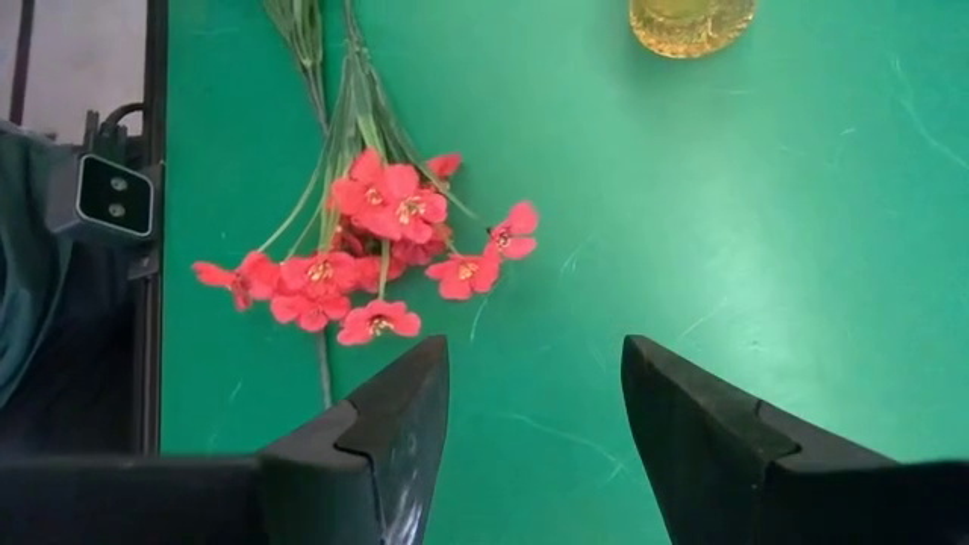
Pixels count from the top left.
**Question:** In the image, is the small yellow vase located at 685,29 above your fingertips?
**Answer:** Yes.

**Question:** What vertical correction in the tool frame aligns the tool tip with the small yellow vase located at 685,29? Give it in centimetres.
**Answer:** Go 8.4 centimetres up.

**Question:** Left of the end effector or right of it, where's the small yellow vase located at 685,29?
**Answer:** Right, that's it.

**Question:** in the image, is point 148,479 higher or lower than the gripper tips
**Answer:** In the image, point 148,479 appears lower than the gripper tips.

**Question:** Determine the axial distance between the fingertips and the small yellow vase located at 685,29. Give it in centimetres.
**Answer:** Something like 16.4 centimetres.

